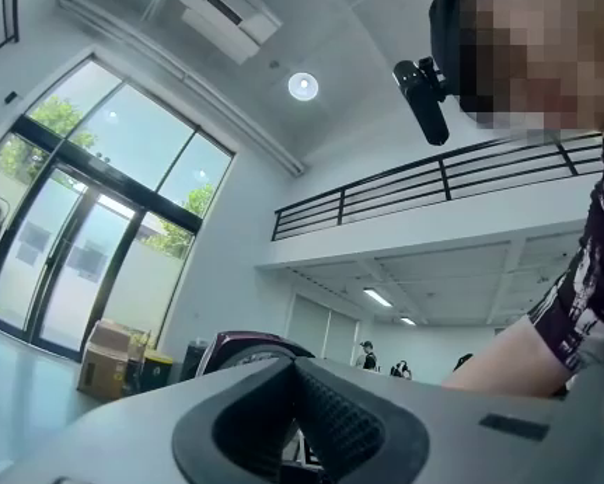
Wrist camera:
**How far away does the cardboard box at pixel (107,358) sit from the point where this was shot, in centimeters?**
The estimated depth of the cardboard box at pixel (107,358) from the camera is 150.5cm.

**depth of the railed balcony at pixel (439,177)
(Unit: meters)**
The z-distance from the camera to the railed balcony at pixel (439,177) is 2.405m.

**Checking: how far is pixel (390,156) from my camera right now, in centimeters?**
Pixel (390,156) is at a depth of 314.3cm.

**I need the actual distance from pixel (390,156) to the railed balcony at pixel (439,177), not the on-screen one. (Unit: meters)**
The distance separating pixel (390,156) and the railed balcony at pixel (439,177) is roughly 0.969m.

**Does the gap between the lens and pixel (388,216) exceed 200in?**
Nope.

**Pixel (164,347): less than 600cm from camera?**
Yep.

